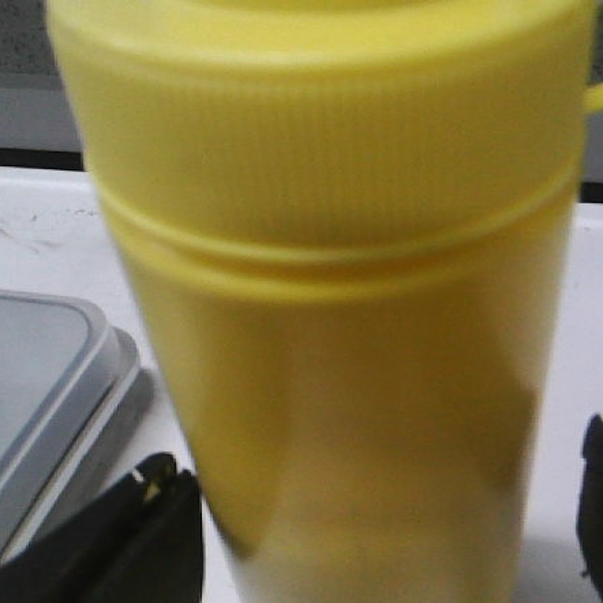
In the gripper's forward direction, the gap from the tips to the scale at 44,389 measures 0.084 m.
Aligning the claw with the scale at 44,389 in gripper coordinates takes 0.103 m to the left and 0.023 m down.
